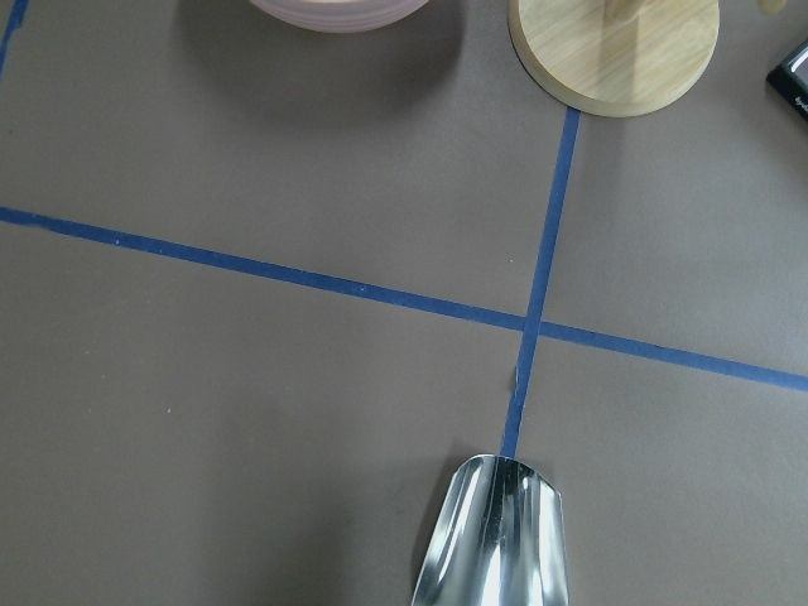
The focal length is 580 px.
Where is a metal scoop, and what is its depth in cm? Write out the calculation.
Location: (495, 554)
Edge pixels: (434, 530), (562, 530)
Size in the image = 562 - 434 = 128 px
True size ≈ 8.3 cm
Distance = focal length * true size / size in the image = 580 * 8.3 / 128 = 37.6 cm
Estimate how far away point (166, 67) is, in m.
0.41
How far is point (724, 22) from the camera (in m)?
0.43
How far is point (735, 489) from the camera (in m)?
0.39
